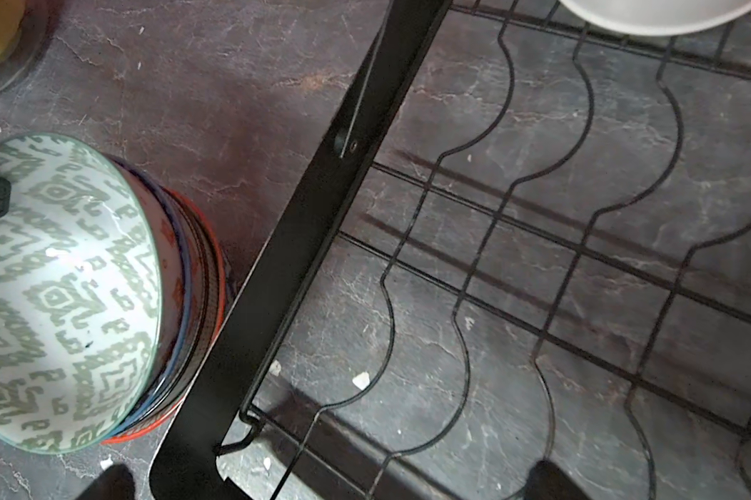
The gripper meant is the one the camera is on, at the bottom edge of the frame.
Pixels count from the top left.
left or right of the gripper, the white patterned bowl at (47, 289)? Left, no doubt.
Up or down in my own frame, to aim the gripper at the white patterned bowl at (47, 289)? It's down in the gripper's frame.
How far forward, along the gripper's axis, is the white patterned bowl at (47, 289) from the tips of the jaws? 13.5 cm more.
